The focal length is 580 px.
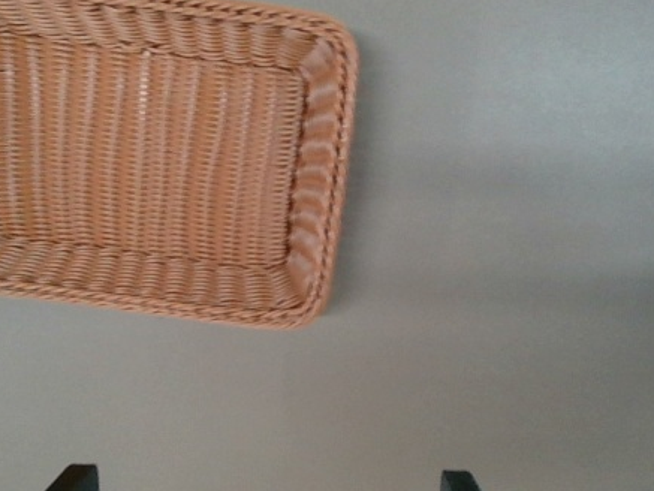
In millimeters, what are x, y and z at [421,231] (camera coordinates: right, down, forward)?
(84, -12, 526)

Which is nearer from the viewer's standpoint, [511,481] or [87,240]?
[87,240]

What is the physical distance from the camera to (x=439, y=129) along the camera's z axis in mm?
511

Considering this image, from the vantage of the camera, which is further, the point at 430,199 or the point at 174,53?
the point at 430,199

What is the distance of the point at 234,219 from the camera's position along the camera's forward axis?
0.515 meters

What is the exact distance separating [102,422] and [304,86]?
369 millimetres

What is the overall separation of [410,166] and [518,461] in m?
0.314

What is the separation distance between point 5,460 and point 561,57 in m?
0.638

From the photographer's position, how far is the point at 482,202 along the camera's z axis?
0.524 m

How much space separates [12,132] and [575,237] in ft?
1.656

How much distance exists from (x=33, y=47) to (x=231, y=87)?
166 millimetres

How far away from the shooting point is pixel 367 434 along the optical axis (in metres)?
0.560

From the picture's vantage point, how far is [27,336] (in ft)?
1.730

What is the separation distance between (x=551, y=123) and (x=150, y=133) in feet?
1.136

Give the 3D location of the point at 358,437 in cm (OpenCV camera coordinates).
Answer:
(3.1, 18.9, 56.1)

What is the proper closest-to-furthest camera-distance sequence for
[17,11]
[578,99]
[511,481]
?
1. [17,11]
2. [578,99]
3. [511,481]

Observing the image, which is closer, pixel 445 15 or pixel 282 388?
pixel 445 15

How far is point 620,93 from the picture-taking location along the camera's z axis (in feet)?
1.683

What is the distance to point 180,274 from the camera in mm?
507

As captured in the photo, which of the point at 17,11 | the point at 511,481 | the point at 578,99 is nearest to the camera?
the point at 17,11

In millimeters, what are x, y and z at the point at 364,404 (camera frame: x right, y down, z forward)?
(36, 154, 555)

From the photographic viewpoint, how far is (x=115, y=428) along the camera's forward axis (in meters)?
0.548

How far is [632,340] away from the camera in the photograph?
0.556 meters
